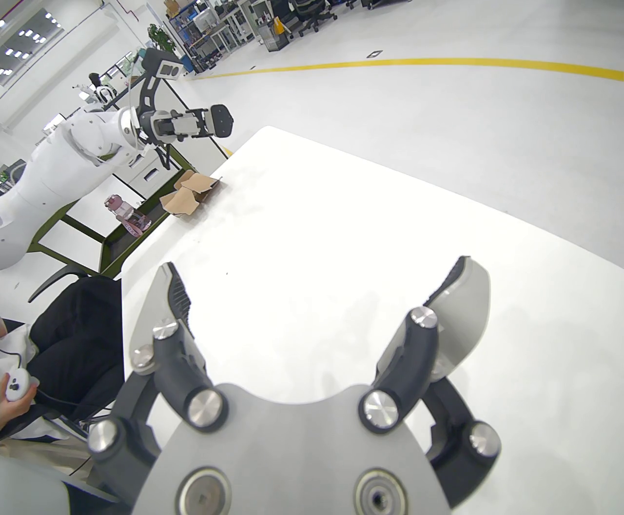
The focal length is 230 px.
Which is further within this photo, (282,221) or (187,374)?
(282,221)

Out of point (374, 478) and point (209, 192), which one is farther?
point (209, 192)

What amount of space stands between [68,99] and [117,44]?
52.45 inches

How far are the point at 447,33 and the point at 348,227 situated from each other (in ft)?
8.009

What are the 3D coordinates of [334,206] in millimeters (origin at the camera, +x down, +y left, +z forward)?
(-62, -42, 400)

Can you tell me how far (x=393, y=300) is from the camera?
274 mm

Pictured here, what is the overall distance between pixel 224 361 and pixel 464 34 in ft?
8.535

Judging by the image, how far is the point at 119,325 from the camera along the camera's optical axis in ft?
1.867

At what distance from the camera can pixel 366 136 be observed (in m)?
1.483

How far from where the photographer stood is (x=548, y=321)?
0.196m

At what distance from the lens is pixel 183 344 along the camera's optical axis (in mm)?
76

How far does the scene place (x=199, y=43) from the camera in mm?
3899

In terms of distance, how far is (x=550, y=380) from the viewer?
17.4 centimetres

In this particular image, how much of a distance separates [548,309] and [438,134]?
1.314 meters

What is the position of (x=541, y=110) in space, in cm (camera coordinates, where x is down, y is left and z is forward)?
(-64.0, -115.0, 104.2)

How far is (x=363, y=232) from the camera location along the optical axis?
0.344 m

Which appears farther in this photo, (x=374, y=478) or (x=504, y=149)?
(x=504, y=149)

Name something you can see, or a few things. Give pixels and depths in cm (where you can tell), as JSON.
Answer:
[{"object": "carton", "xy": [189, 193], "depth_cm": 57.9}, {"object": "person", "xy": [31, 368]}]
